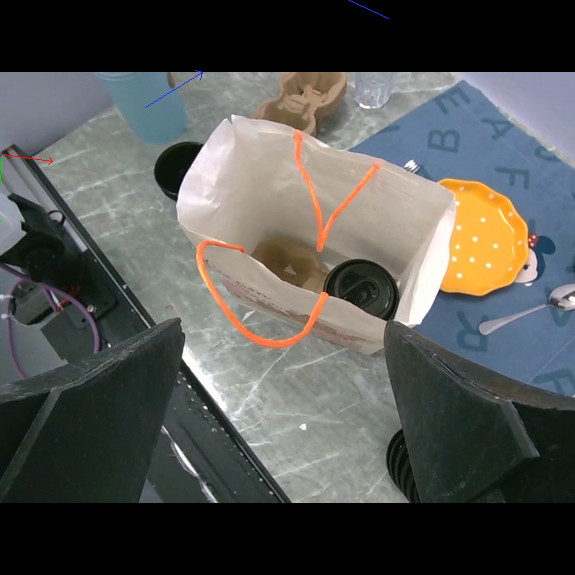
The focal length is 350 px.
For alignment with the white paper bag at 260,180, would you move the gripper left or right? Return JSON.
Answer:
{"result": "left"}
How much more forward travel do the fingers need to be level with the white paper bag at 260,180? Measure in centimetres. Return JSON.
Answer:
{"result_cm": 25.0}
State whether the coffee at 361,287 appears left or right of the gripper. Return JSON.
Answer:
{"result": "right"}
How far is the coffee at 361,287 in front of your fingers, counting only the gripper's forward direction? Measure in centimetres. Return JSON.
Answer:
{"result_cm": 18.0}
